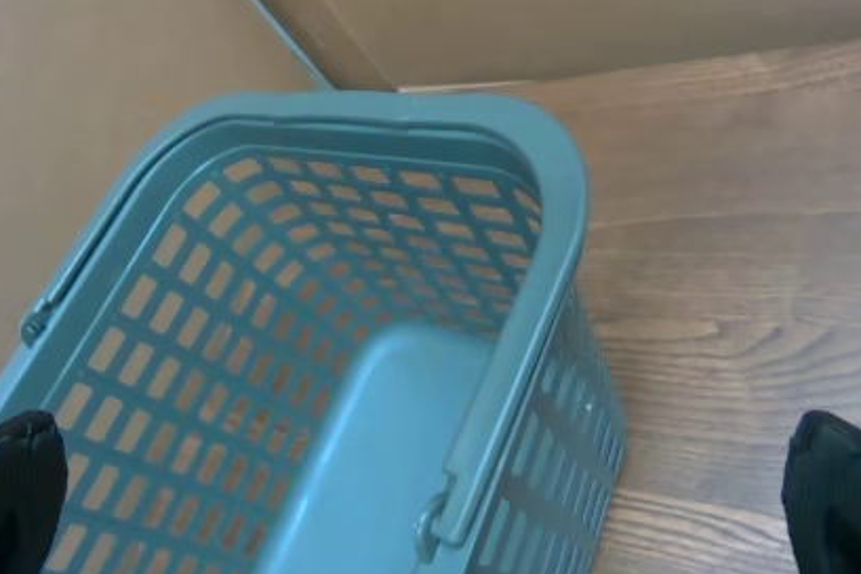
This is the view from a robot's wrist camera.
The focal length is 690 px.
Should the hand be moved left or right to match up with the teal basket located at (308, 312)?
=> Left.
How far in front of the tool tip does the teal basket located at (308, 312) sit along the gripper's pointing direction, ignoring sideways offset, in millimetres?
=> Approx. 365 millimetres.
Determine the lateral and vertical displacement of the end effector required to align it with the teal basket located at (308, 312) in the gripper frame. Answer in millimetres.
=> 78 millimetres to the left, then 231 millimetres down.
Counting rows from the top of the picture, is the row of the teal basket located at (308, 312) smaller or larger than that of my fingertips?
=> Smaller.
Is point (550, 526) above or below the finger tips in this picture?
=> Below.
